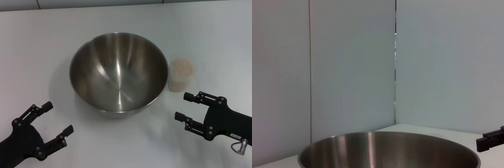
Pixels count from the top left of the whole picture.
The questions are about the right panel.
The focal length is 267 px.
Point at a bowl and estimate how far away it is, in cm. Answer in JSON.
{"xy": [389, 162], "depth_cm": 42.7}
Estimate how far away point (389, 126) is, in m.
0.924
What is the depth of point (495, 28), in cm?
76.8
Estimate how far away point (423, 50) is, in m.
0.901
